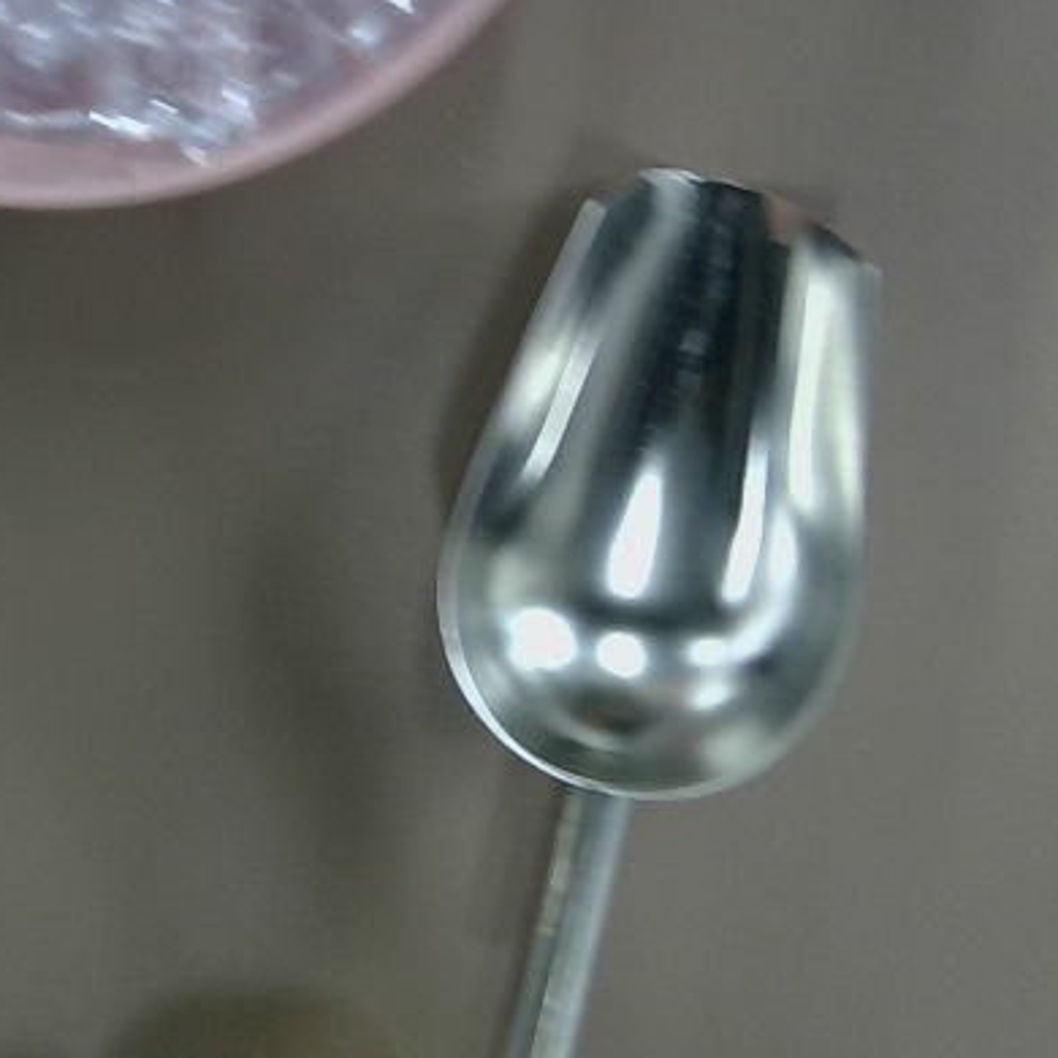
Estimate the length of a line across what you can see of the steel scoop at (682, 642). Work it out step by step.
Physical size ~ 10.0 cm
Opposite edges: (443, 555), (825, 695)
Apparent size = sqrt((825 - 443)**2 + (695 - 555)**2) = 407 px
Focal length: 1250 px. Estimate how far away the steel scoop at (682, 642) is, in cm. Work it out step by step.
Depth = focal length * physical size / apparent size = 1250 * 10.0 / 407 = 30.7 cm
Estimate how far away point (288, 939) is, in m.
0.35
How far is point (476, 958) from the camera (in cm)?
35.6
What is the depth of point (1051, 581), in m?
0.34
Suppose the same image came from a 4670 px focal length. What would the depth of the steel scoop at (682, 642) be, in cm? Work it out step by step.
Depth = focal length * physical size / apparent size = 4670 * 10.0 / 407 = 114.7 cm
